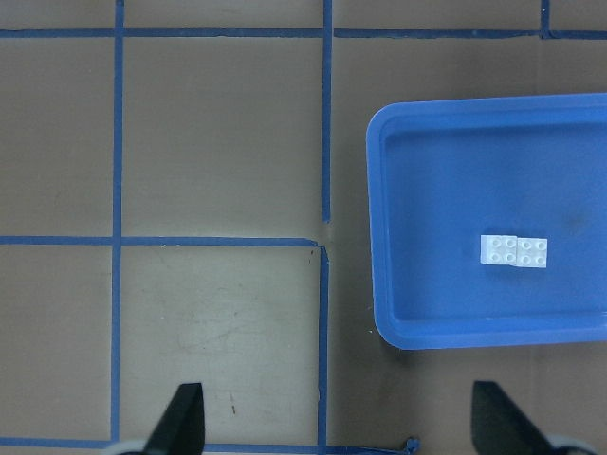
**Let's figure out how wide the white block at (x=498, y=248) is. No need to be exact.**
The white block at (x=498, y=248): about 36 mm.

**How far away from the viewer does the white block at (x=498, y=248) sit? No need to be exact.**
About 481 mm from the camera.

